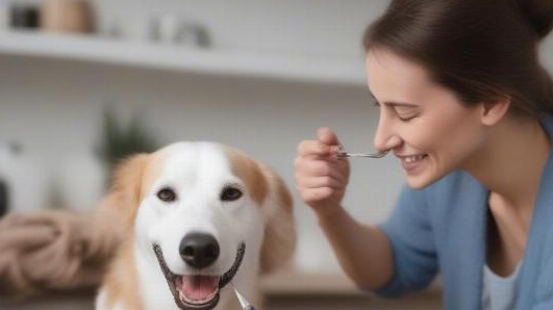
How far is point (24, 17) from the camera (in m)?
2.10
